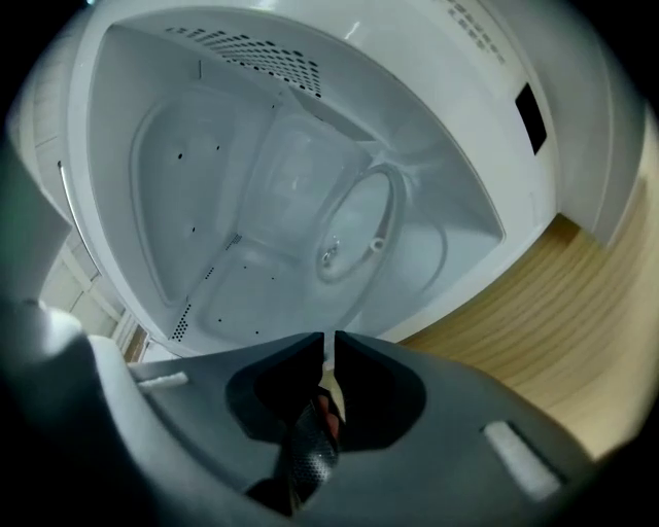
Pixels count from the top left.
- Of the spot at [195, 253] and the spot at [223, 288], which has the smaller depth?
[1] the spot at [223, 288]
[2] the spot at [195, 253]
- 2
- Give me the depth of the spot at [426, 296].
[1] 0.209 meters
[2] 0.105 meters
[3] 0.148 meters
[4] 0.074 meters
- 4
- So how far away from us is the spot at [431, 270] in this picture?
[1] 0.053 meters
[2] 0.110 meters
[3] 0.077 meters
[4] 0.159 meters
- 3
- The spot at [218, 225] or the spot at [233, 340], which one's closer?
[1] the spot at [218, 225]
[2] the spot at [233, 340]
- 2
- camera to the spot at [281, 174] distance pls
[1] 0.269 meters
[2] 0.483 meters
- 1
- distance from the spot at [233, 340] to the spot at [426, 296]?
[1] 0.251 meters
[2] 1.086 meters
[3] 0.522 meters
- 1
